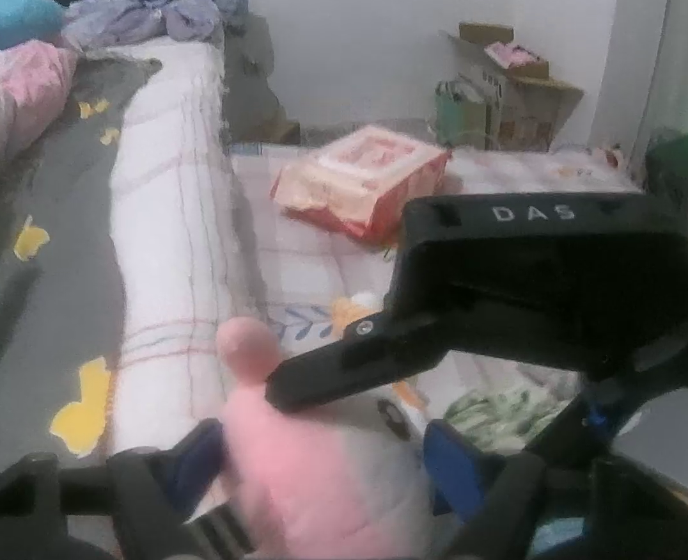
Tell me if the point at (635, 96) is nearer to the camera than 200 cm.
yes
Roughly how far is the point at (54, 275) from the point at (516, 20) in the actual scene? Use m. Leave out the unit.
2.095
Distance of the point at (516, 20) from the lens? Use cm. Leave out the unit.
178.2
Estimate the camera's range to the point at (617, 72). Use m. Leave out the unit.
1.416
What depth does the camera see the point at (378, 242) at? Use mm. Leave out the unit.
437
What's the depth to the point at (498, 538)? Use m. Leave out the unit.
0.065
